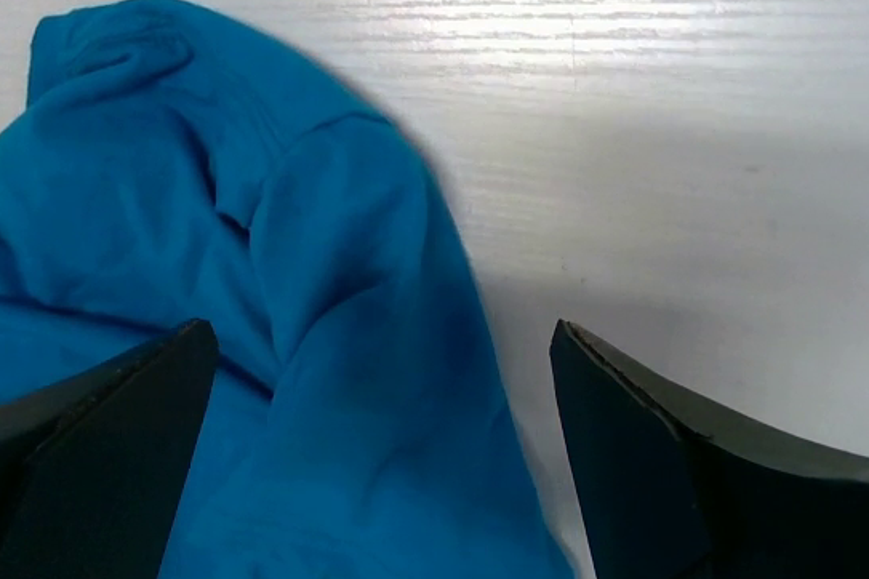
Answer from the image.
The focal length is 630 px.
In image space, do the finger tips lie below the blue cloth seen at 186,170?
yes

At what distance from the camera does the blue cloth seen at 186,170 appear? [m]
0.209

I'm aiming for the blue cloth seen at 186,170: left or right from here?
left

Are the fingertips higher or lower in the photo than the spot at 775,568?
higher

